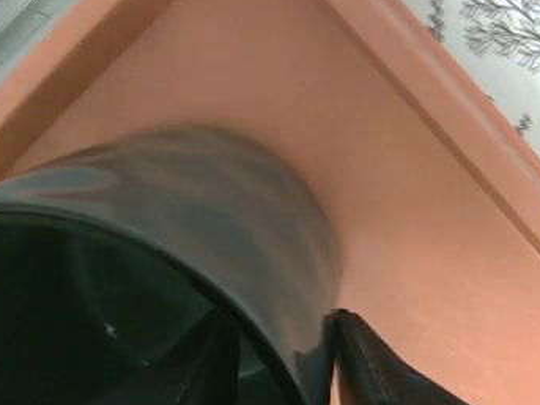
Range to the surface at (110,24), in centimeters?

It's 15.6 centimeters away.

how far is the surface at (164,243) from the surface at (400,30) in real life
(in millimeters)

Roughly 76 millimeters.

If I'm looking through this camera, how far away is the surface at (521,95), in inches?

I'd say 6.7 inches.

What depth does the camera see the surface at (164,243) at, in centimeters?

10.0 centimeters or so.

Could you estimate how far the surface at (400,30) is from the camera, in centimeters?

The camera is 14.0 centimeters from the surface at (400,30).

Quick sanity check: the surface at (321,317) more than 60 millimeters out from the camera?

yes

